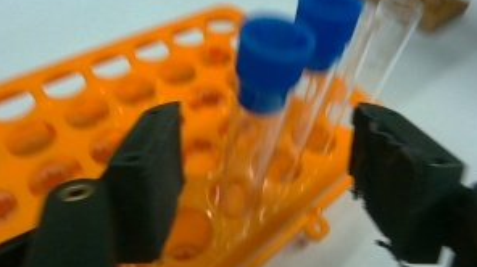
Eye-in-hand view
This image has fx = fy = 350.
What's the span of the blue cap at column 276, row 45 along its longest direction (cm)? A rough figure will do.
2 cm.
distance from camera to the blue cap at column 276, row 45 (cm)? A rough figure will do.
8 cm, roughly.
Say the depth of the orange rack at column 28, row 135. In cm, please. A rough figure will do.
14 cm or so.
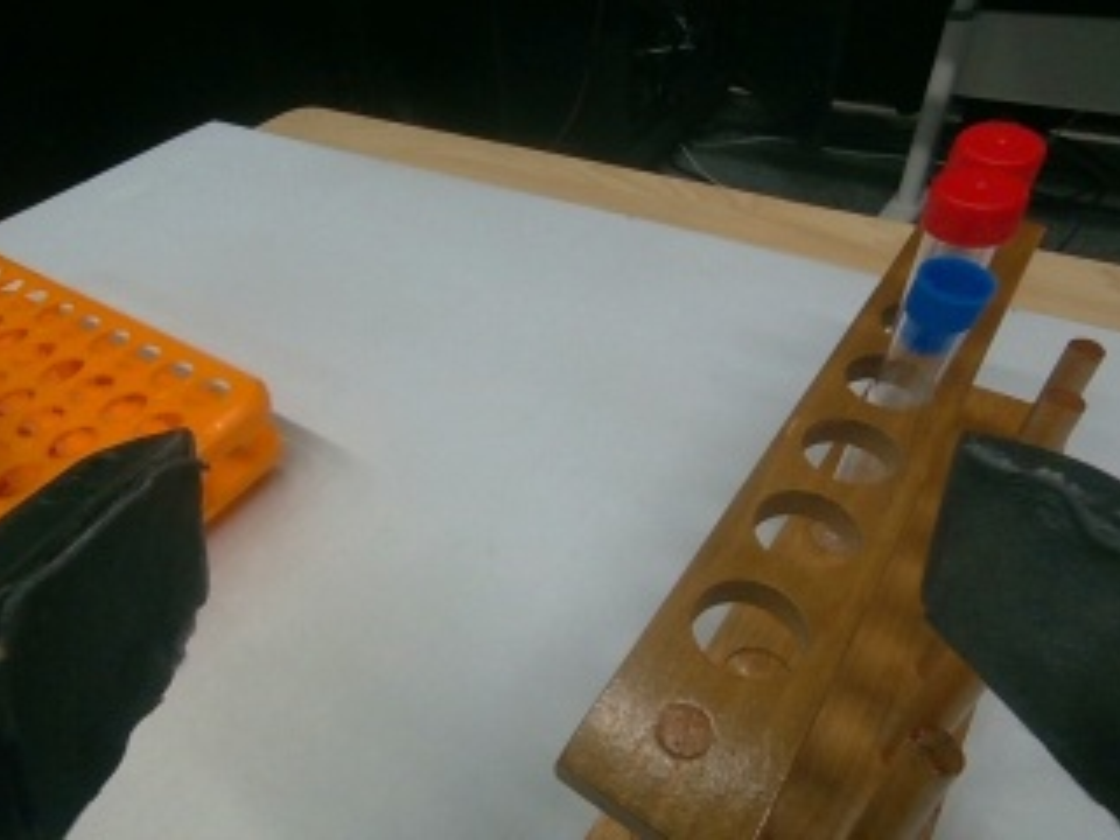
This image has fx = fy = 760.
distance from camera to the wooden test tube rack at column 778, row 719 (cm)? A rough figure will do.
14 cm, roughly.
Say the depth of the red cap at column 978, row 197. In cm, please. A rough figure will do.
18 cm or so.
